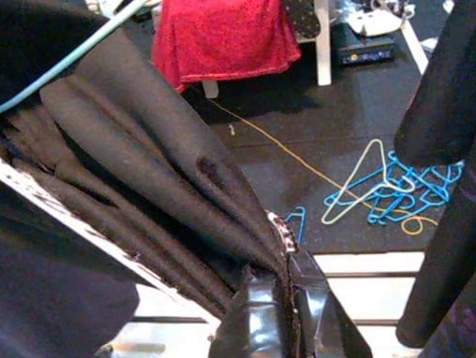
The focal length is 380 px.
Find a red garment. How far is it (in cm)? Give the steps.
Pixel: (208, 39)
Edge pixels: (154, 45), (297, 45)
Size in the image = 297 − 154 = 143 px
Real size ≈ 45.4 cm
Distance from the camera = focal length × real size ÷ size in the image = 380 × 45.4 ÷ 143 = 120.6 cm
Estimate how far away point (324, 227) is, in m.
0.972
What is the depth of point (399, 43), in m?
1.397
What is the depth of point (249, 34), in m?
1.085
